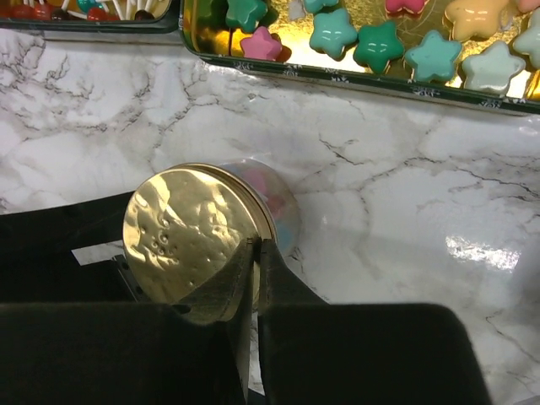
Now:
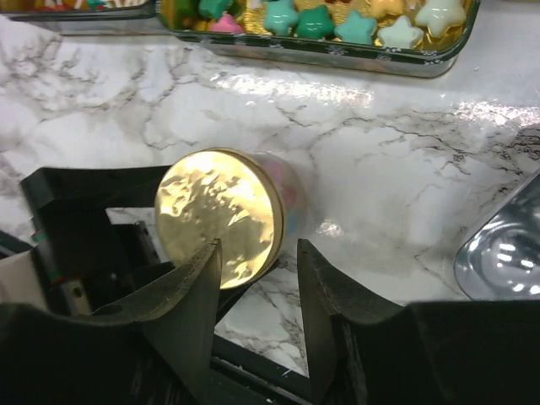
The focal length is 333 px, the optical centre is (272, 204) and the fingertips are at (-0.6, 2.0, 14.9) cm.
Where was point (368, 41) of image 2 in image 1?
[451, 71]
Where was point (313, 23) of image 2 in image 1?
[376, 43]
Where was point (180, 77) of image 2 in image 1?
[196, 97]
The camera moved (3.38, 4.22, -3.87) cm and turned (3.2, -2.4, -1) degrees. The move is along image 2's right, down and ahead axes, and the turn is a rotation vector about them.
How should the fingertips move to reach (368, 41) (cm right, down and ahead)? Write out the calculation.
Match in image 1: (451, 71)
Lens distortion: small
Corrected for the turn = (451, 71) rotated by (-3.2, 2.4, 1) degrees = (468, 93)
Parallax in x = 468 − 368 = 100 px
Pixels from centre = 468 − 272 = 196 px
Depth = (focal length × move right − pixels from centre × move ahead) ÷ parallax = (333 × 3.38 − 196 × (-3.87)) ÷ 100 = (1125.54 − (-758.52)) ÷ 100 = 1884.06 ÷ 100 = 18.8 cm
Right of the camera = (x − centre x) × depth ÷ focal length = (368 − 272) × 18.8 ÷ 333 = 5.4 cm
Down from the camera = (y − centre y) × depth ÷ focal length = (41 − 204) × 18.8 ÷ 333 = -9.2 cm
Offset = (right, down, depth) − fingertips = (5.4, -9.2, 18.8) − (-0.6, 2.0, 14.9) = (6.0, -11.2, 3.9) cm
Between the fingers? no
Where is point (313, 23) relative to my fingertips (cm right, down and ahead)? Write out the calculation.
Match in image 1: (376, 43)
Lens distortion: small
Corrected for the turn = (376, 43) rotated by (-3.2, 2.4, 1) degrees = (391, 65)
Parallax in x = 391 − 313 = 78 px
Pixels from centre = 391 − 272 = 119 px
Depth = (focal length × move right − pixels from centre × move ahead) ÷ parallax = (333 × 3.38 − 119 × (-3.87)) ÷ 78 = (1125.54 − (-460.53)) ÷ 78 = 1586.07 ÷ 78 = 20.3 cm
Right of the camera = (x − centre x) × depth ÷ focal length = (313 − 272) × 20.3 ÷ 333 = 2.5 cm
Down from the camera = (y − centre y) × depth ÷ focal length = (23 − 204) × 20.3 ÷ 333 = -11.0 cm
Offset = (right, down, depth) − fingertips = (2.5, -11.0, 20.3) − (-0.6, 2.0, 14.9) = (3.1, -13.0, 5.4) cm
Between the fingers? no
